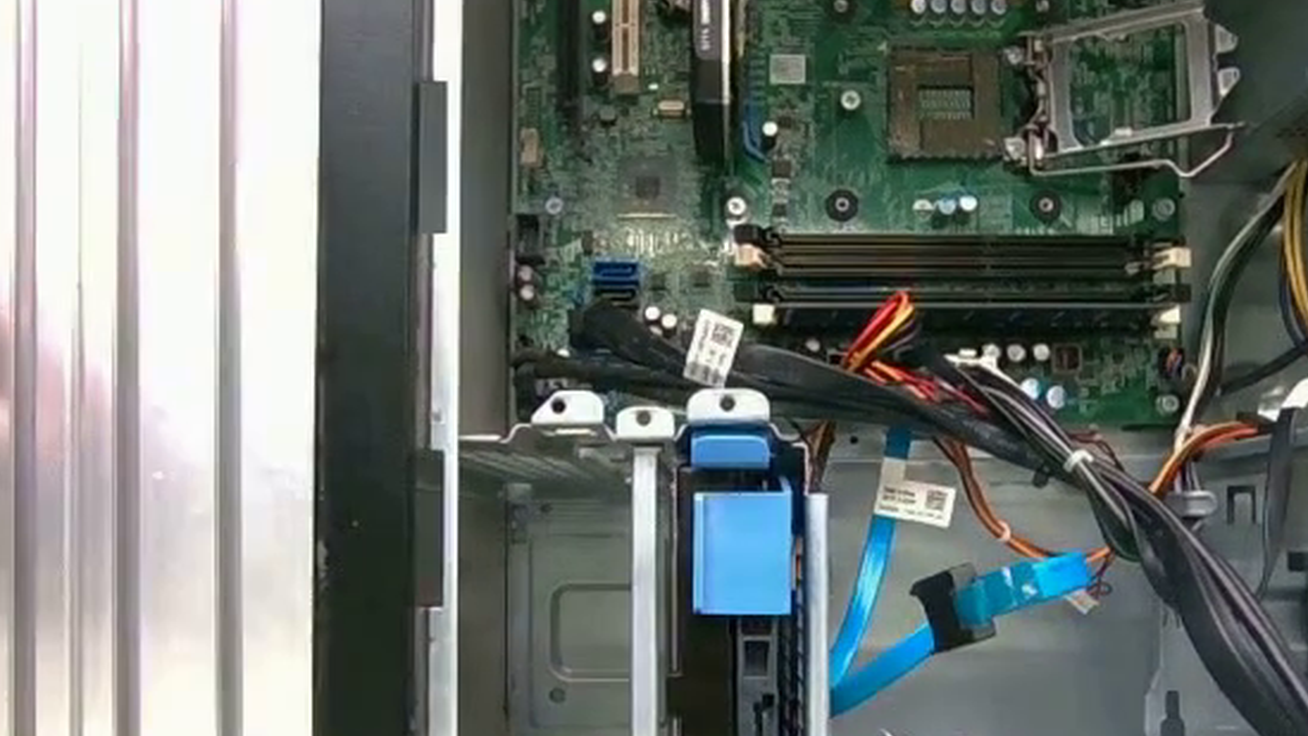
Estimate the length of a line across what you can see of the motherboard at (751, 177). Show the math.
Real size ≈ 24.1 cm
Edge pixels: (518, 177), (1178, 177)
Size in pixels = 1178 - 518 = 660 px
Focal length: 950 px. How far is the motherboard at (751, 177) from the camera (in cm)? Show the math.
Distance from the camera = focal length · real size / size in pixels = 950 · 24.1 / 660 = 34.7 cm
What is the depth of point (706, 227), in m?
0.345
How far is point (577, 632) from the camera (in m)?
0.355
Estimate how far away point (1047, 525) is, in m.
0.354
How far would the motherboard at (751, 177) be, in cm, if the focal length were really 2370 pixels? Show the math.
Distance from the camera = focal length · real size / size in pixels = 2370 · 24.1 / 660 = 86.5 cm
